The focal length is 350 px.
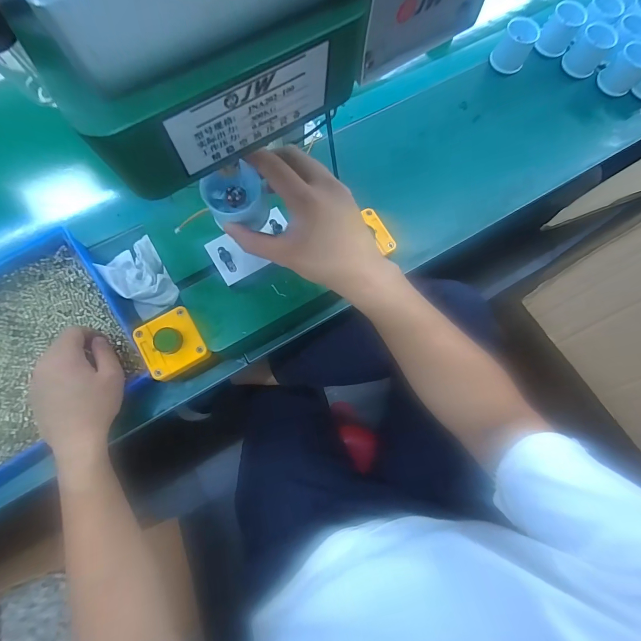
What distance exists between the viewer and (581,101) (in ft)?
1.95

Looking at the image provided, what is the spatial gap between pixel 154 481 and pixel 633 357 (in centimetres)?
121.9

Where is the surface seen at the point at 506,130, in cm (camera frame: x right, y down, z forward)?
(30.1, -30.7, 56.9)

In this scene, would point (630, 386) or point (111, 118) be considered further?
point (630, 386)

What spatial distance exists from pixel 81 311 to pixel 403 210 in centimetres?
47.6

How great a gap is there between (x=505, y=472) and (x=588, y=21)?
71.9 cm

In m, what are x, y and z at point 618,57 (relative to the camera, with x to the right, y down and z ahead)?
(0.481, -0.424, 0.568)

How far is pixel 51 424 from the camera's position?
0.36 meters

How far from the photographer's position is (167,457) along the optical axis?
1.14 metres

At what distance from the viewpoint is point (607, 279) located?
0.42 meters

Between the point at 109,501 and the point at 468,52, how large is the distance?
0.85 meters

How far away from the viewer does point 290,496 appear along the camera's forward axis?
543 mm

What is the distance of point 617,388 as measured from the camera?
17.34 inches

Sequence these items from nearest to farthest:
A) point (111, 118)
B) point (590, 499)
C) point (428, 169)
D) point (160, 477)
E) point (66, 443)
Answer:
point (111, 118) → point (590, 499) → point (66, 443) → point (428, 169) → point (160, 477)

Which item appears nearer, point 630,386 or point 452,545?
point 452,545

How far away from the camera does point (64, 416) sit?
0.36 metres

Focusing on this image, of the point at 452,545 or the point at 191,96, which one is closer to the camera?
the point at 191,96

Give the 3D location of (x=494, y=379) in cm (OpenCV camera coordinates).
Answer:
(17.8, 6.0, 36.0)

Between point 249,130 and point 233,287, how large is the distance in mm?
258

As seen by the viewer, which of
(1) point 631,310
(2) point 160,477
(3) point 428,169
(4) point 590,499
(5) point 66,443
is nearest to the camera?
(4) point 590,499

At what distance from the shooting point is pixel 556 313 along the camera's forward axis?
46.4 centimetres

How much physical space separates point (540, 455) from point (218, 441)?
108.5 cm

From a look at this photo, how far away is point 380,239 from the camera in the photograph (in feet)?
1.45
